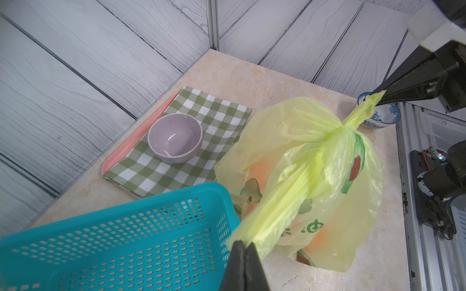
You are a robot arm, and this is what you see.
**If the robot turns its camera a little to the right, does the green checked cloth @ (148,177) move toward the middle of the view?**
No.

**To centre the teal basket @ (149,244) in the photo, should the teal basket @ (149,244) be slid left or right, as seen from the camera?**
Right.

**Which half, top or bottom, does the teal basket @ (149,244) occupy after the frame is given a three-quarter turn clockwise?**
Bottom.

